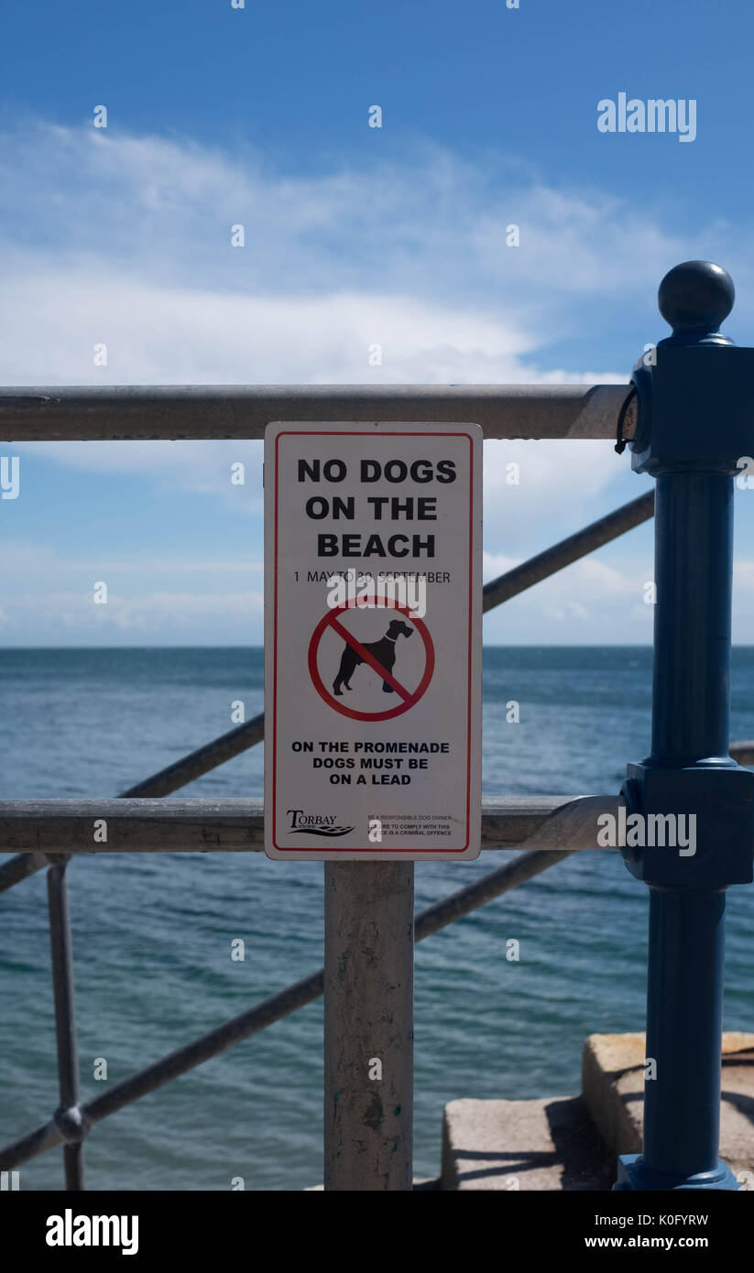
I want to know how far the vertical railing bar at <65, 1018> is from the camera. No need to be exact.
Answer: 228 cm
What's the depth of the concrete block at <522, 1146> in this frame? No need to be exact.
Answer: 282 cm
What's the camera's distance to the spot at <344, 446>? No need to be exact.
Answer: 156 cm
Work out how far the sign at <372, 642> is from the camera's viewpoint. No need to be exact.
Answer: 155 cm
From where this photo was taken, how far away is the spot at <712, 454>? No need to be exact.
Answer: 150 cm
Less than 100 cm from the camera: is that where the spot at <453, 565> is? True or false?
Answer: False
